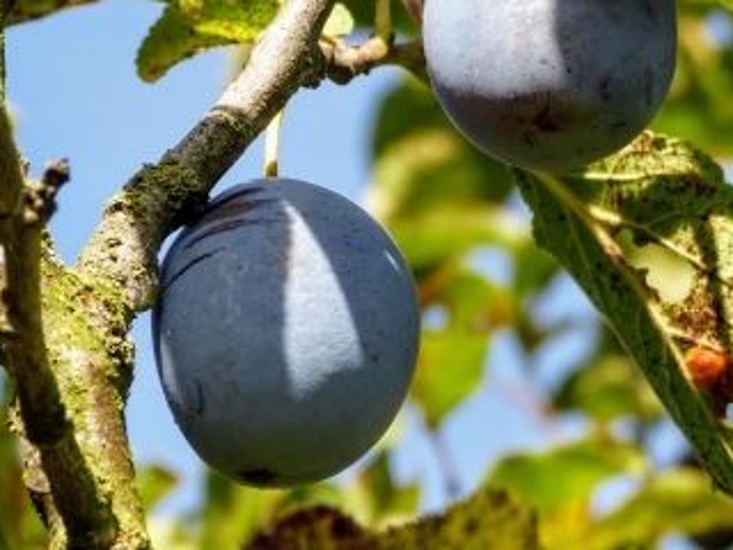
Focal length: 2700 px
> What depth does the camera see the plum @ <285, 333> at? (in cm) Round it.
The camera is 30 centimeters from the plum @ <285, 333>.
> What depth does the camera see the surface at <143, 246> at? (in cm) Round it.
The camera is 29 centimeters from the surface at <143, 246>.
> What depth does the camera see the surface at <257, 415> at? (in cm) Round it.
The camera is 30 centimeters from the surface at <257, 415>.
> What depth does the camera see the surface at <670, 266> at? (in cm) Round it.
The camera is 36 centimeters from the surface at <670, 266>.
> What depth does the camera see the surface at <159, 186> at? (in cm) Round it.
The camera is 29 centimeters from the surface at <159, 186>.
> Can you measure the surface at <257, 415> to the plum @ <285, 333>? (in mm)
About 10 millimeters apart.
